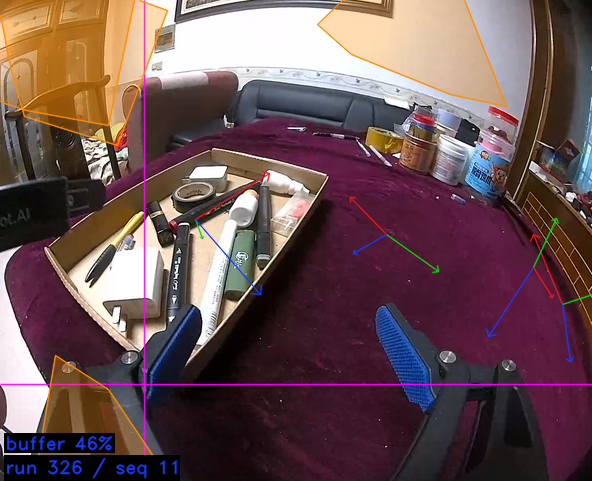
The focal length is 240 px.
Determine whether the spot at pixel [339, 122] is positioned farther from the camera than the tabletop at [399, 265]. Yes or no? Yes.
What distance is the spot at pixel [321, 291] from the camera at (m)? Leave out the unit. 0.210
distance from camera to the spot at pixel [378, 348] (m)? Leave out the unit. 0.169
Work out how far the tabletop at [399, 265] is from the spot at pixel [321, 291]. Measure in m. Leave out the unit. 0.100
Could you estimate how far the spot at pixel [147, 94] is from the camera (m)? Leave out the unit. 0.926
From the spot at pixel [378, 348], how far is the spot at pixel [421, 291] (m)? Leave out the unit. 0.090
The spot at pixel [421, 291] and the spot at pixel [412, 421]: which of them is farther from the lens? spot at pixel [421, 291]
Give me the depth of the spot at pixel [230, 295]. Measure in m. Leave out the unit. 0.185
